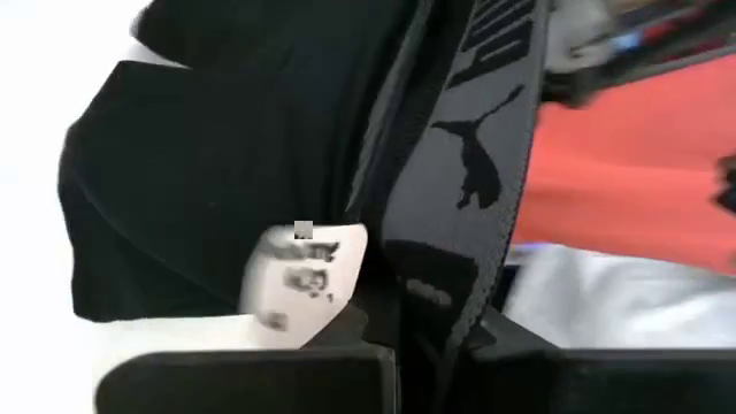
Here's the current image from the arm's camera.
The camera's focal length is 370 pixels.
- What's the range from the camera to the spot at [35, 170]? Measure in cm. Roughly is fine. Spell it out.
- twenty-eight centimetres
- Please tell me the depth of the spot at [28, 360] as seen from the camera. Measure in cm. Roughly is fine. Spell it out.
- twenty-seven centimetres
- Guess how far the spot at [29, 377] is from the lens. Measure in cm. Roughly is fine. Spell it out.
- twenty-seven centimetres
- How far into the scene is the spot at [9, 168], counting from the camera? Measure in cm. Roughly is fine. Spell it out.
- twenty-seven centimetres
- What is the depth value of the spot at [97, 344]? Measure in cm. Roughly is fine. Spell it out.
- thirty centimetres
